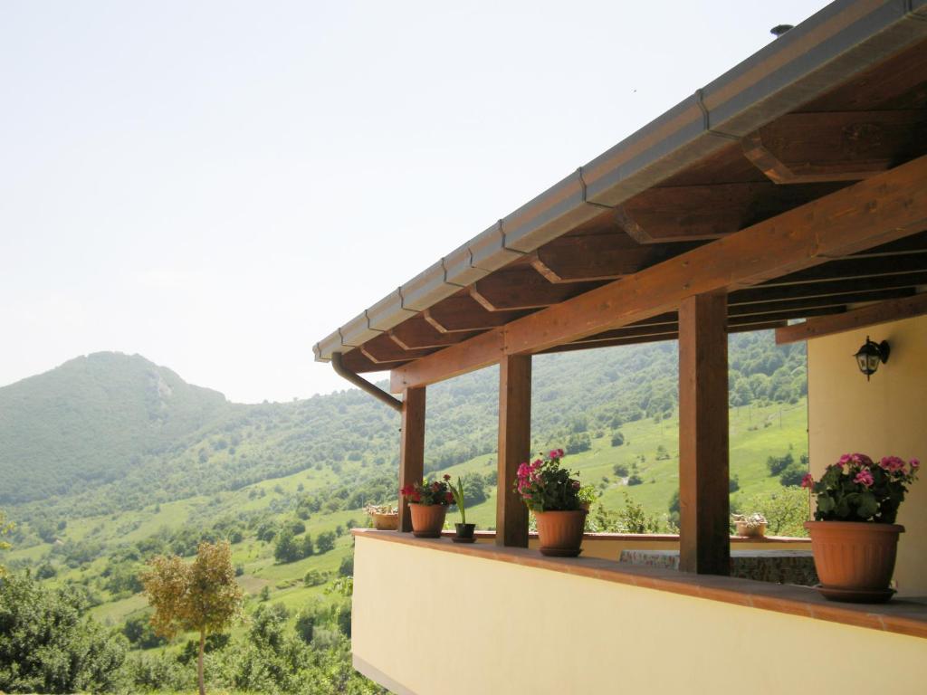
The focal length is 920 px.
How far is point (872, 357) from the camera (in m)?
6.715
